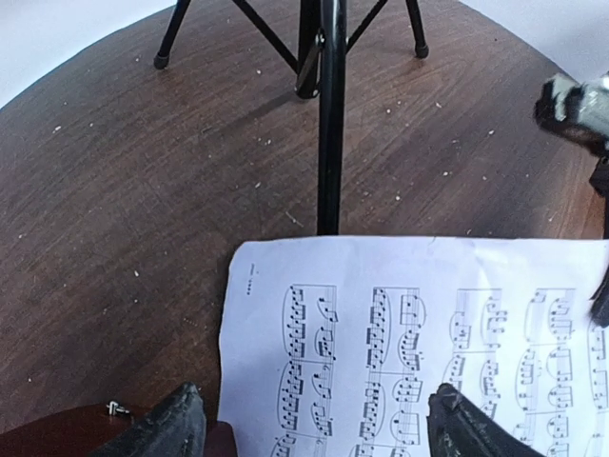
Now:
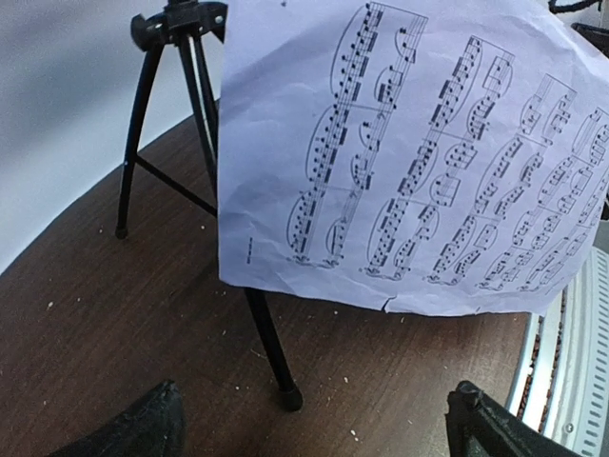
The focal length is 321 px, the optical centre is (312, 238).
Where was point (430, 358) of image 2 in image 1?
hidden
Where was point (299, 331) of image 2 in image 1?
[350, 206]
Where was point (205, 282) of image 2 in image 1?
[248, 125]
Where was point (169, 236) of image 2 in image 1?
[217, 74]
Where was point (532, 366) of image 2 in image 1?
hidden
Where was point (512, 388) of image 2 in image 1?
hidden
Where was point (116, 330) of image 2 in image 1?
[125, 161]
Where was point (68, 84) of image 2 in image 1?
out of view
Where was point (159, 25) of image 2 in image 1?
out of view
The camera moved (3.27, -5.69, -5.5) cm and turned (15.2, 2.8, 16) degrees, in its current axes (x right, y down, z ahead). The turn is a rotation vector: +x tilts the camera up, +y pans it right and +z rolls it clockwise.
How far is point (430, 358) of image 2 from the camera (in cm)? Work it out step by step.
In image 1: hidden, so can't triangulate
Depth ≈ 28.3 cm
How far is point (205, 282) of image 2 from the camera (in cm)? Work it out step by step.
In image 1: (248, 125)
Lens distortion: too large to triangulate
Depth ≈ 35.6 cm
